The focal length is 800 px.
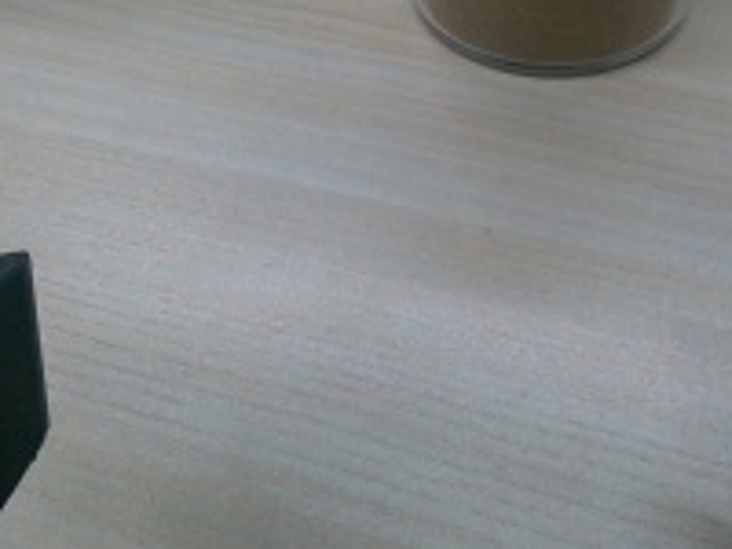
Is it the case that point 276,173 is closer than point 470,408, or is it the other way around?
point 470,408

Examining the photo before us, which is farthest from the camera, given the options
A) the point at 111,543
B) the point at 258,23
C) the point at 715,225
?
the point at 258,23

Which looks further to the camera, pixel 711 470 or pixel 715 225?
pixel 715 225

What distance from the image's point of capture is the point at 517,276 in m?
0.190

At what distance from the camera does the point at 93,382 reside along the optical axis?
180 mm

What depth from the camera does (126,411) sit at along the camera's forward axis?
0.577ft

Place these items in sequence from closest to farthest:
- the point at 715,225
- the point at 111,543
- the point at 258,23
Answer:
the point at 111,543 → the point at 715,225 → the point at 258,23

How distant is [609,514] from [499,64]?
0.133 m

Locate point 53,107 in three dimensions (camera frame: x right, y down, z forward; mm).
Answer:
(-95, -51, 237)

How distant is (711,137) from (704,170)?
13mm

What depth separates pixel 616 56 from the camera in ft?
0.740

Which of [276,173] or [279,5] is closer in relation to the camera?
[276,173]

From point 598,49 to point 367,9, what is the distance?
7.6 cm

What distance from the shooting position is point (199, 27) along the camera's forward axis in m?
0.256

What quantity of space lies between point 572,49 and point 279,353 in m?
0.120

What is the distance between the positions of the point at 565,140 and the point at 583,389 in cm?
7.4

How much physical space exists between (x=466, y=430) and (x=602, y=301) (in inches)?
1.77

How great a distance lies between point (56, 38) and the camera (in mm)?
258

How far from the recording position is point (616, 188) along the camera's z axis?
0.668 feet

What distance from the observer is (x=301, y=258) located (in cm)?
19.7

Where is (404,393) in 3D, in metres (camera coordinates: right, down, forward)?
(0.008, 0.025, 0.174)

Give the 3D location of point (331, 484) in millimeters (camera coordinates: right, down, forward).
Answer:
(-7, 42, 163)

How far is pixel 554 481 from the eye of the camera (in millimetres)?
161
